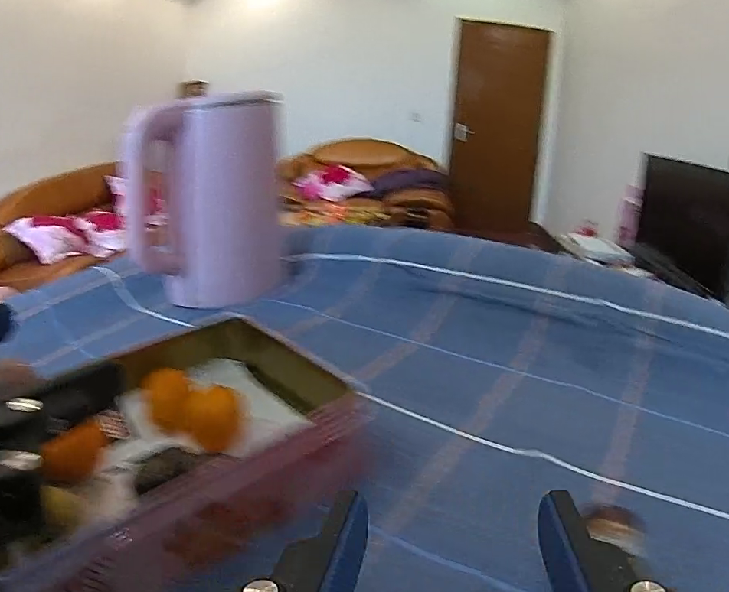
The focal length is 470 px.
The 3D distance between point <426, 16> and point <497, 177> comes to 171 cm.
Given point <585, 73> and point <666, 51>, the farther one from the lens is point <585, 73>.
In this photo, of point <588, 229> and point <497, 177>, the more distant one is point <497, 177>.
The Euclidean distance from point <666, 51> to point <73, 403> measures 264 cm.
Between point <426, 16> and point <70, 517>, the lens is nearest to point <70, 517>.
